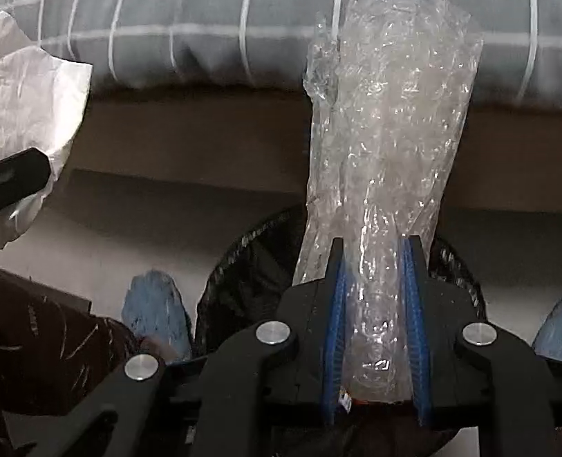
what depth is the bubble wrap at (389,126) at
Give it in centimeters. 12 centimeters
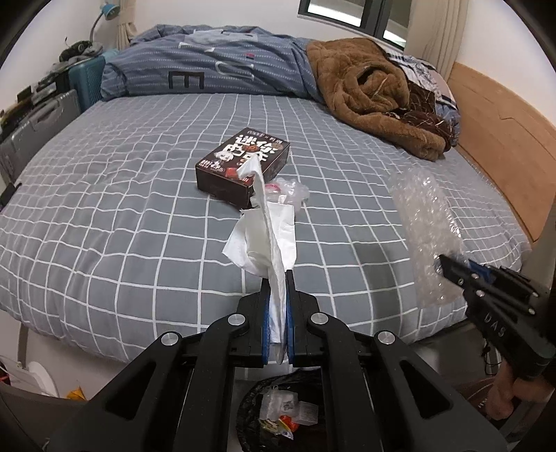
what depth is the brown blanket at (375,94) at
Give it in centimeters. 62 centimeters
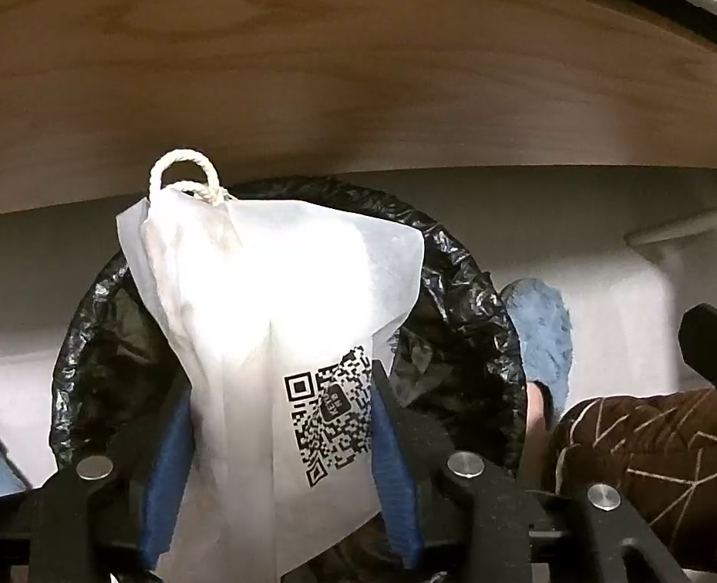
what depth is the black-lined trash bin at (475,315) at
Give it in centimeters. 29 centimeters
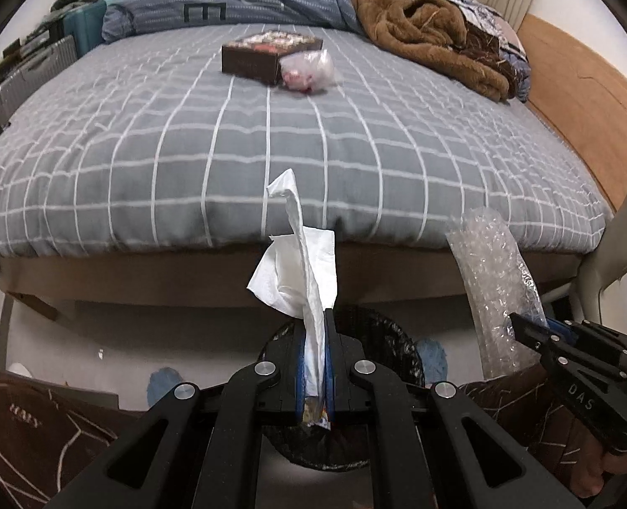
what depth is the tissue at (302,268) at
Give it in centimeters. 13 centimeters
